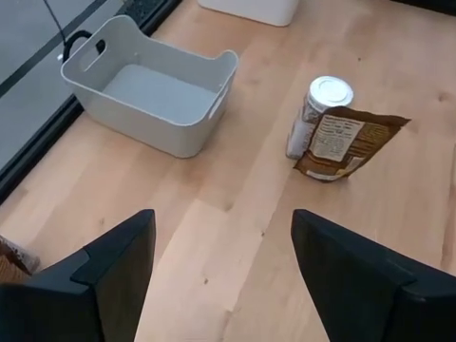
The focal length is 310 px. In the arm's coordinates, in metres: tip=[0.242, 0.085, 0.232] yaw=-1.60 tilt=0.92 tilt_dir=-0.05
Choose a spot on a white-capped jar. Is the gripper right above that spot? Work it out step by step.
White-capped jar: pixel (330, 94)
Going straight down, the gripper lands at: (201, 319)
Offset right in the picture ≈ 0.132 m
Offset up in the picture ≈ 0.197 m
Picture right, in the arm's axes = (cos(yaw), sin(yaw)) = (cos(-1.60), sin(-1.60)) = (-0.029, -1.000)
Picture up, in the arm's axes = (-sin(yaw), cos(yaw)) = (1.000, -0.029)
Move = offset right × picture right + offset up × picture up = 0.132 × (-0.029, -1.000) + 0.197 × (1.000, -0.029) = (0.193, -0.138) m
New position = tip + move = (0.242, 0.085) + (0.193, -0.138) = (0.435, -0.053) m
Length of the move = √(0.193² + (-0.138)²) = 0.237 m
Lined up (within 0.02 m)? 0.237 ≥ 0.02, so no
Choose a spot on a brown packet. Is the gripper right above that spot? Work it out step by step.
Brown packet: pixel (353, 132)
Going straight down, the gripper lands at: (201, 319)
Offset right in the picture ≈ 0.154 m
Offset up in the picture ≈ 0.161 m
Picture right, in the arm's axes = (cos(yaw), sin(yaw)) = (cos(-1.60), sin(-1.60)) = (-0.029, -1.000)
Picture up, in the arm's axes = (-sin(yaw), cos(yaw)) = (1.000, -0.029)
Move = offset right × picture right + offset up × picture up = 0.154 × (-0.029, -1.000) + 0.161 × (1.000, -0.029) = (0.157, -0.159) m
New position = tip + move = (0.242, 0.085) + (0.157, -0.159) = (0.399, -0.074) m
Length of the move = √(0.157² + (-0.159)²) = 0.223 m
Lined up (within 0.02 m)? 0.223 ≥ 0.02, so no
